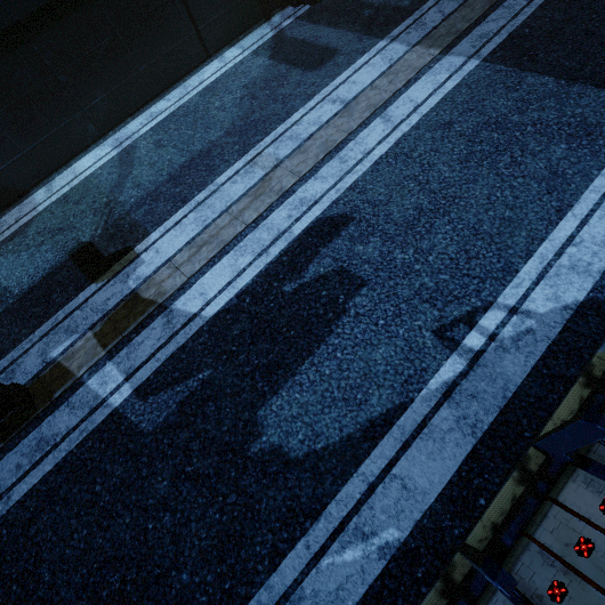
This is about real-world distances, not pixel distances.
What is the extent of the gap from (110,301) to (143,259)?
852 millimetres

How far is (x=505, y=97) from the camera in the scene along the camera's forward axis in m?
5.93

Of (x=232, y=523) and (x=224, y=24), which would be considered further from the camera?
(x=224, y=24)

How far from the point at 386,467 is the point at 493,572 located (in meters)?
1.58

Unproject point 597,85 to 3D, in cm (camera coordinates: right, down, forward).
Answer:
(463, -341, 557)

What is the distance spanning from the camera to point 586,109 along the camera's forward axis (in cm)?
540

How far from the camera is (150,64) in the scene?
824cm

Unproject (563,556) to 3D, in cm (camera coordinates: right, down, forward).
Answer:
(198, 193, 274)

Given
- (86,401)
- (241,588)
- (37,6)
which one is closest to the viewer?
(241,588)

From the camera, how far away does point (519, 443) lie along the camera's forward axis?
3.56 meters

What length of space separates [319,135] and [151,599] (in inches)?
271

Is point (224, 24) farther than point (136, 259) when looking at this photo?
Yes

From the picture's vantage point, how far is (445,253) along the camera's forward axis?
479 cm

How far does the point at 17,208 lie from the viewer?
7832mm

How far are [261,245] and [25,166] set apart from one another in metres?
5.87

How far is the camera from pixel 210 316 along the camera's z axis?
5.23m

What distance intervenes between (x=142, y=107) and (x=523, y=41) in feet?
26.6

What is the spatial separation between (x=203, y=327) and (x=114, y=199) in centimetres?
382

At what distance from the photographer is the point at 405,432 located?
3.87 metres

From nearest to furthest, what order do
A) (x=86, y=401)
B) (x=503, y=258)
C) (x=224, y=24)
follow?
(x=503, y=258), (x=86, y=401), (x=224, y=24)

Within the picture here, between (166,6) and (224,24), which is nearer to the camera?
(166,6)

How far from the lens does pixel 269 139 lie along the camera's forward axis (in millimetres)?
6899

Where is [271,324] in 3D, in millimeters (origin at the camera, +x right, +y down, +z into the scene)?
(-416, 298, 4918)
